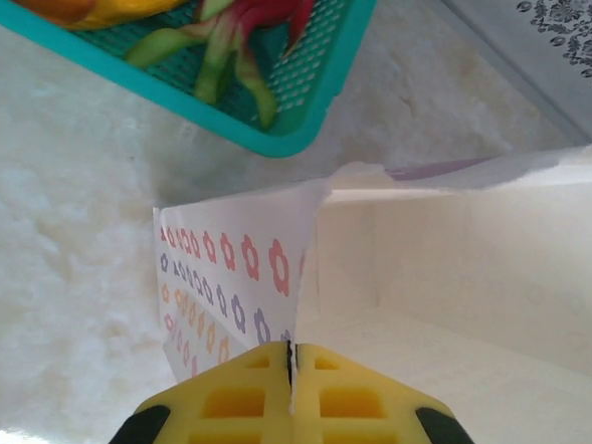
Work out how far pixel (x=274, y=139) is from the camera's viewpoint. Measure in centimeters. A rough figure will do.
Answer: It's roughly 25 centimeters from the lens.
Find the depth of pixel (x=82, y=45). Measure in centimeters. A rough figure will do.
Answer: Roughly 21 centimeters.
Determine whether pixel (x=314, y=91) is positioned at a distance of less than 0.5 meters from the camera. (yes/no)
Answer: Yes
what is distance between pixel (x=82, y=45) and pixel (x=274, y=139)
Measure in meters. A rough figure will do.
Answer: Roughly 0.12 meters.
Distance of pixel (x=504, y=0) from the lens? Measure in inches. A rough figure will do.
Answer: 17 inches.
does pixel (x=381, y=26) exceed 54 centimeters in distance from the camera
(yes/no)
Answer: No
